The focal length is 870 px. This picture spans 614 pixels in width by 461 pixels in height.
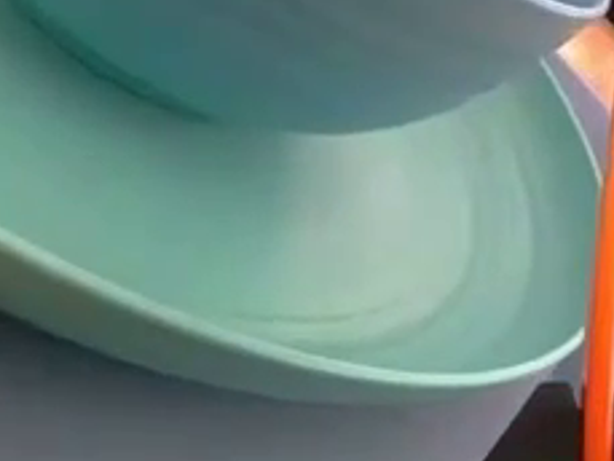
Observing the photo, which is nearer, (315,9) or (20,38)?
(315,9)

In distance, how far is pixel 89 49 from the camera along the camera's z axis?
0.17 meters

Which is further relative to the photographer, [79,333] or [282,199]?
[282,199]

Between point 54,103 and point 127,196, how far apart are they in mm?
23

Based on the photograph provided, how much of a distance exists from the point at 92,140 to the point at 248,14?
5.4cm

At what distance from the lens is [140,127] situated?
0.19m

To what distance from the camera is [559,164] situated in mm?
259

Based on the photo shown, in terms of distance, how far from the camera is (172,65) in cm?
15.7

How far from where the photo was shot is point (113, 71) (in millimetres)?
179

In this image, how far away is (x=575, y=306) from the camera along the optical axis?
209 mm

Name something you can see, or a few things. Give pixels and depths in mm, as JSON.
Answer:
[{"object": "teal plate", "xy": [143, 213], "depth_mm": 174}]

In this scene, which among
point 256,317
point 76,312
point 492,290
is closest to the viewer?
point 76,312

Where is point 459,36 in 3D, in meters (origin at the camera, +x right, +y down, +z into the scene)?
(0.025, -0.032, 0.142)

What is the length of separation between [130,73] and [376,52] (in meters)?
0.05

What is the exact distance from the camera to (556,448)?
82 millimetres

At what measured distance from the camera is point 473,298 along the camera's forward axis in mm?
216

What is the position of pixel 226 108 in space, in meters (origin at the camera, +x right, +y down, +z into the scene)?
(-0.014, -0.023, 0.170)

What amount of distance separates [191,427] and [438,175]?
0.12 metres
